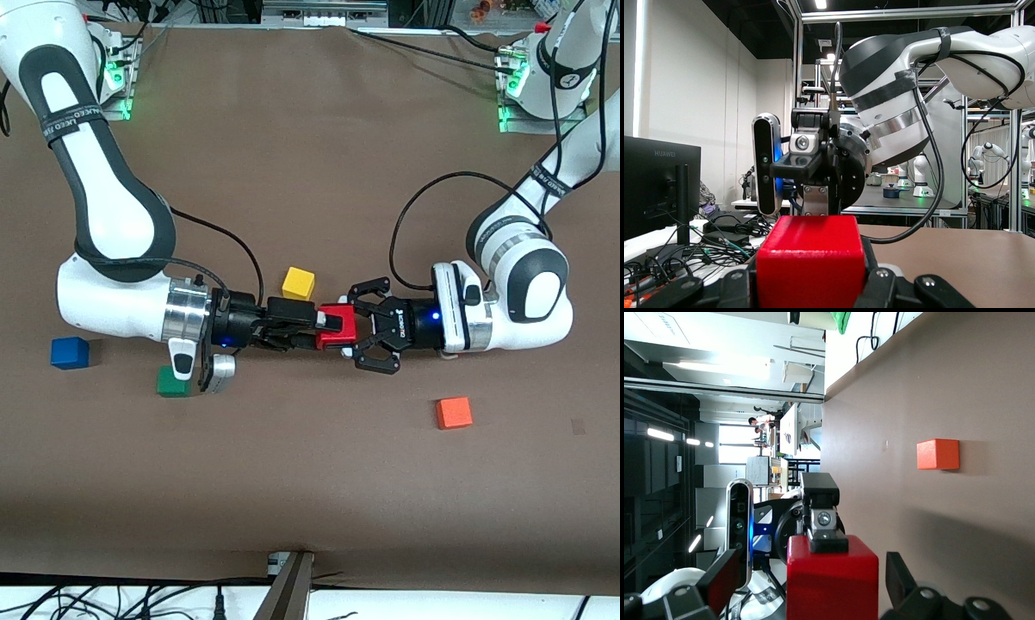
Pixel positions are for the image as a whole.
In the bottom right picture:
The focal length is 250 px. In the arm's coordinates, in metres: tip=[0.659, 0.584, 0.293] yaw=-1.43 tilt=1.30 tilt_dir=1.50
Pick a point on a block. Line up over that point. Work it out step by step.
Block: at (833, 581)
Going straight down, the gripper lands at: (814, 557)
Gap right in the picture ≈ 0.013 m
Gap up in the picture ≈ -0.012 m
Picture right, in the arm's axes = (cos(yaw), sin(yaw)) = (cos(-1.43), sin(-1.43)) = (0.140, -0.990)
Picture up, in the arm's axes = (-sin(yaw), cos(yaw)) = (0.990, 0.140)
Move = gap right * picture right + gap up * picture up = 0.013 * (0.140, -0.990) + (-0.012) * (0.990, 0.140) = (-0.010, -0.015) m
Goal = tip + move = (0.659, 0.584) + (-0.010, -0.015) = (0.649, 0.569) m
Length of the move = sqrt((-0.010)^2 + (-0.015)^2) = 0.018 m
Lined up before moving (within 0.02 m)? 0.018 < 0.02, so yes
